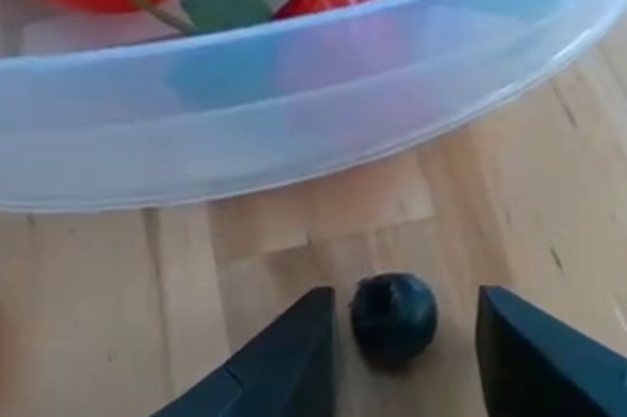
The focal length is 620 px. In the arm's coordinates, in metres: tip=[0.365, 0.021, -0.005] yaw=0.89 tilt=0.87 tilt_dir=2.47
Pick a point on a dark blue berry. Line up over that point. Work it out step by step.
Dark blue berry: pixel (394, 320)
Where the gripper would land: (412, 313)
Offset right in the picture ≈ -0.003 m
Offset up in the picture ≈ -0.001 m
Picture right, in the arm's axes = (cos(yaw), sin(yaw)) = (cos(0.89), sin(0.89)) = (0.629, 0.777)
Picture up, in the arm's axes = (-sin(yaw), cos(yaw)) = (-0.777, 0.629)
Move = offset right × picture right + offset up × picture up = -0.003 × (0.629, 0.777) + (-0.001) × (-0.777, 0.629) = (-0.001, -0.003) m
Goal = tip + move = (0.365, 0.021) + (-0.001, -0.003) = (0.364, 0.018) m
Distance to move = √((-0.001)² + (-0.003)²) = 0.003 m
Lined up to begin with (within 0.02 m)? 0.003 < 0.02, so yes
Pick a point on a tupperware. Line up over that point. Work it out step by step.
Tupperware: pixel (304, 88)
Where the gripper would land: (412, 313)
Offset right in the picture ≈ -0.016 m
Offset up in the picture ≈ 0.017 m
Picture right, in the arm's axes = (cos(yaw), sin(yaw)) = (cos(0.89), sin(0.89)) = (0.629, 0.777)
Picture up, in the arm's axes = (-sin(yaw), cos(yaw)) = (-0.777, 0.629)
Move = offset right × picture right + offset up × picture up = -0.016 × (0.629, 0.777) + 0.017 × (-0.777, 0.629) = (-0.023, -0.002) m
Goal = tip + move = (0.365, 0.021) + (-0.023, -0.002) = (0.342, 0.019) m
Distance to move = √((-0.023)² + (-0.002)²) = 0.023 m
Lined up to begin with (within 0.02 m)? 0.023 ≥ 0.02, so no
